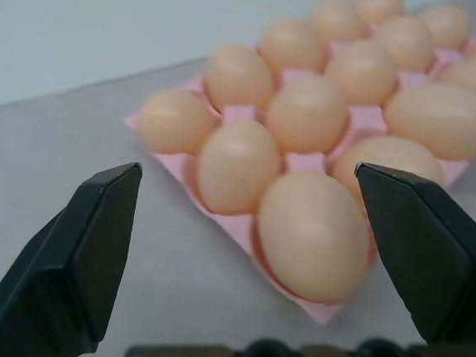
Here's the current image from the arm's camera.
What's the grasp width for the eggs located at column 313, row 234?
The eggs located at column 313, row 234 have a width of 1.5 inches.
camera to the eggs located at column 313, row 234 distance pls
The depth at the eggs located at column 313, row 234 is 4.5 inches.
